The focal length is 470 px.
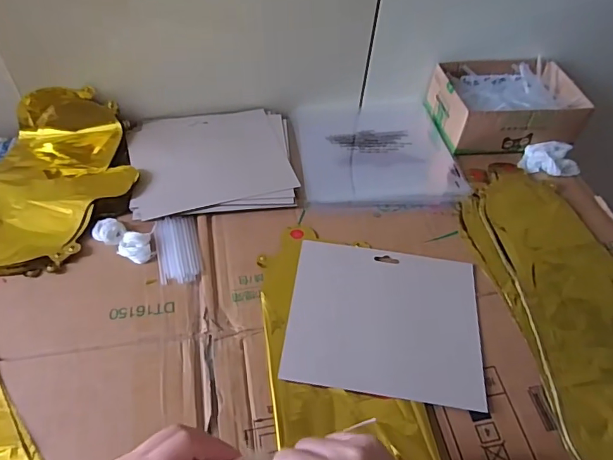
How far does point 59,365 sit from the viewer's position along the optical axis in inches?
16.89

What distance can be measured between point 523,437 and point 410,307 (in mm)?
154

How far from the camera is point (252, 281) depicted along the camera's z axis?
500 millimetres

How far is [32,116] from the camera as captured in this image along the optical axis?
614mm

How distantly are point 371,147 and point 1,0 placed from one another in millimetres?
467

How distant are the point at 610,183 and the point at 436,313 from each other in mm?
923

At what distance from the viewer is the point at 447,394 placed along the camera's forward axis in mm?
440

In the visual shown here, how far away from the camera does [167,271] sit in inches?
19.65

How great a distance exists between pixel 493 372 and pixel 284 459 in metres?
0.26

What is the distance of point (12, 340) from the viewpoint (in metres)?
0.44

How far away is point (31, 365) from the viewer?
16.81 inches

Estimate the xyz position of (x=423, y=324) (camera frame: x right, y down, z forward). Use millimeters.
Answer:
(121, 98, 485)

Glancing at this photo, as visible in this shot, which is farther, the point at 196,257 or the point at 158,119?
the point at 158,119

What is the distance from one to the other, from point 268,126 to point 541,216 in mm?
372

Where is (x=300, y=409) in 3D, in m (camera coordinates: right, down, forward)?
(-0.006, 0.161, 0.418)

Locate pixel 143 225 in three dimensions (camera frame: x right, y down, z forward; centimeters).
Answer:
(-18.8, -0.5, 53.3)

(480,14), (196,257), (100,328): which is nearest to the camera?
(100,328)

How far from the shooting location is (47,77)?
1.892 feet

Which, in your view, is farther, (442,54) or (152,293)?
(442,54)

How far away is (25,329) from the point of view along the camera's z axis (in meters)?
0.45

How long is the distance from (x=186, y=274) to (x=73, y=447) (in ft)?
0.60

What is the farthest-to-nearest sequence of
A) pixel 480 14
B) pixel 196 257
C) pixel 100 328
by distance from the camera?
pixel 480 14
pixel 196 257
pixel 100 328

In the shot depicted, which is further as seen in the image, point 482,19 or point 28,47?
point 482,19
